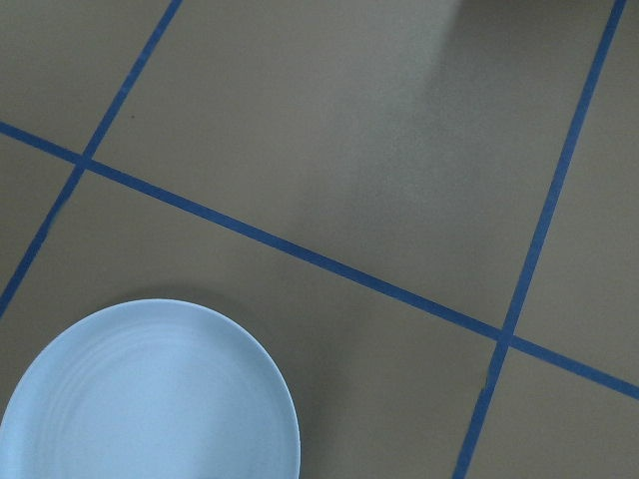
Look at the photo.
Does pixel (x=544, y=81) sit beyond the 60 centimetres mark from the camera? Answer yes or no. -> No
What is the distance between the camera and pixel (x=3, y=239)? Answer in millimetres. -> 406 millimetres
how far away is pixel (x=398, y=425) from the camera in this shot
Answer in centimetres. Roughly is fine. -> 37 centimetres
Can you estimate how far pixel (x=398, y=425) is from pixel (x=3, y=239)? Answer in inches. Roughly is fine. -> 15 inches
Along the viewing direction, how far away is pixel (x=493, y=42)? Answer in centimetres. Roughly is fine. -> 44 centimetres
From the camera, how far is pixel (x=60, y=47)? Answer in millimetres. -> 445 millimetres
